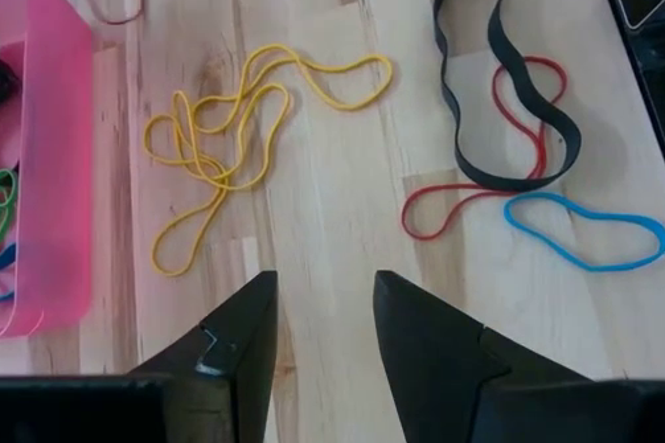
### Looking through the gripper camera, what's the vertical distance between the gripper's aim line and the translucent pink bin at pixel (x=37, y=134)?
0.6 in up

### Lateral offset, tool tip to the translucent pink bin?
6.6 in to the left

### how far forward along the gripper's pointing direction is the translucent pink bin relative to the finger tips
6.5 in

